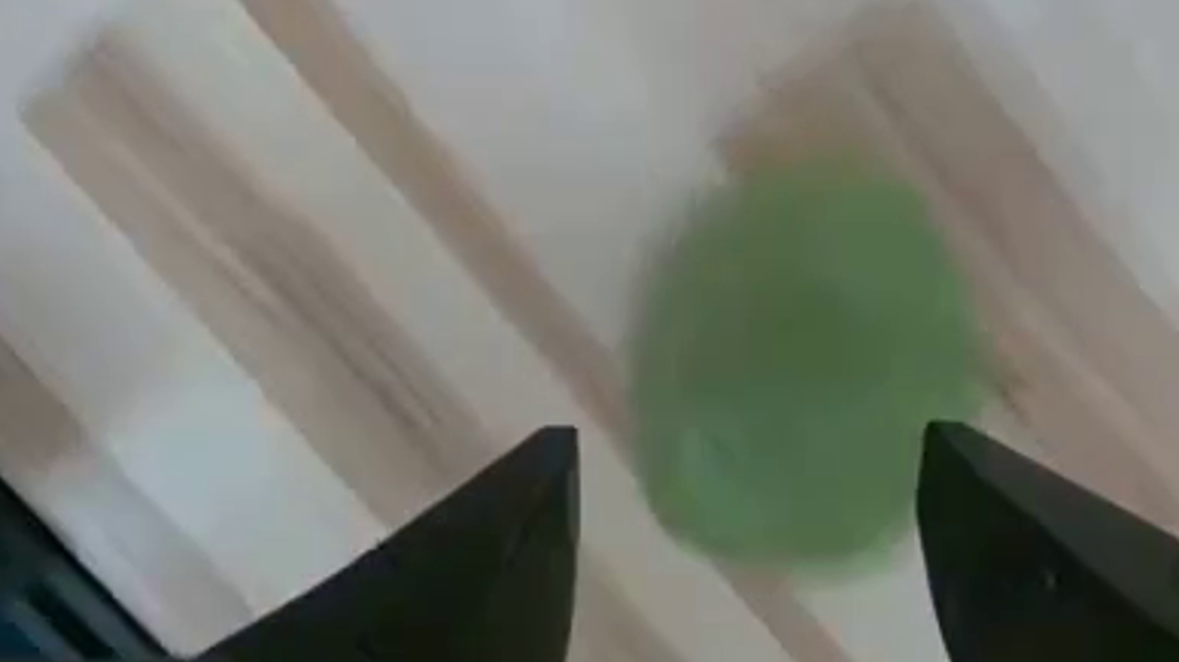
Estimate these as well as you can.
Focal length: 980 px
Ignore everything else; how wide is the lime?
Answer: 59mm
